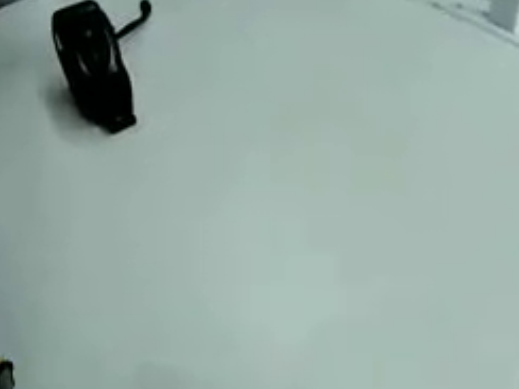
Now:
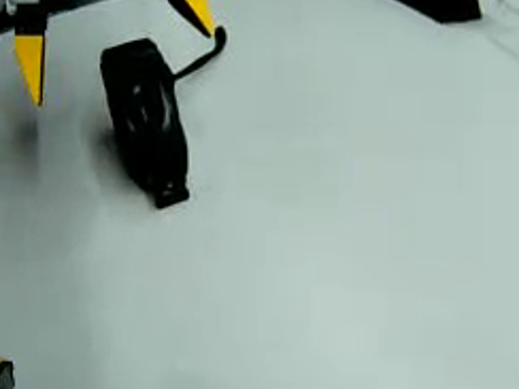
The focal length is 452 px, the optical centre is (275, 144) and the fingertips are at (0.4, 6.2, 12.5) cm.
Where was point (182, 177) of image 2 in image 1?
[129, 110]
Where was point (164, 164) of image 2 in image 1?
[113, 102]
